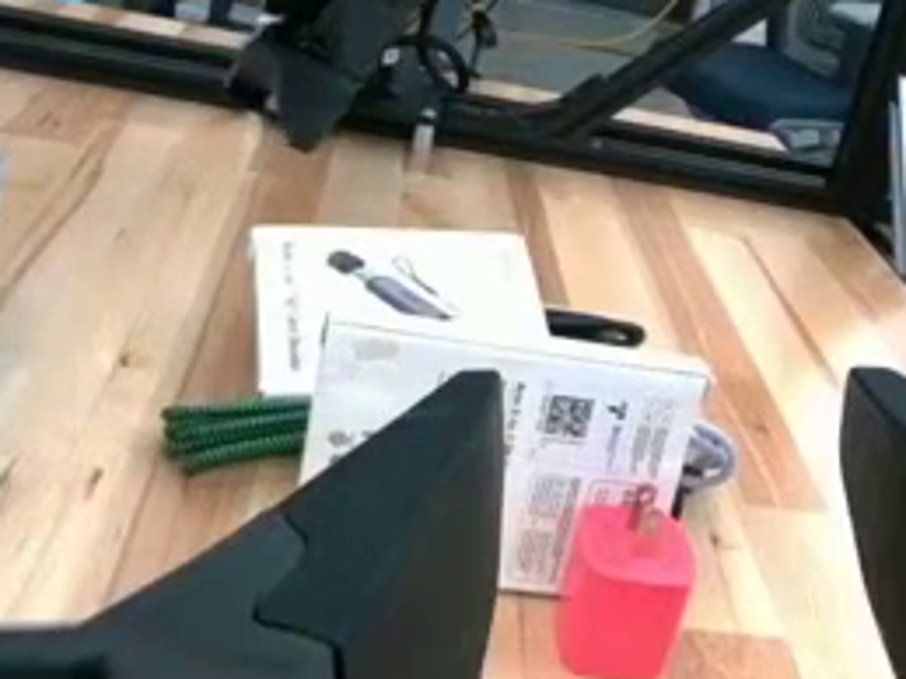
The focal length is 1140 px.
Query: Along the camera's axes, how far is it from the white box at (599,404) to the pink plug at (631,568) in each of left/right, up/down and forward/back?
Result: 1 centimetre right / 5 centimetres down / 1 centimetre back
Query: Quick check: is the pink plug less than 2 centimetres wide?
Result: no
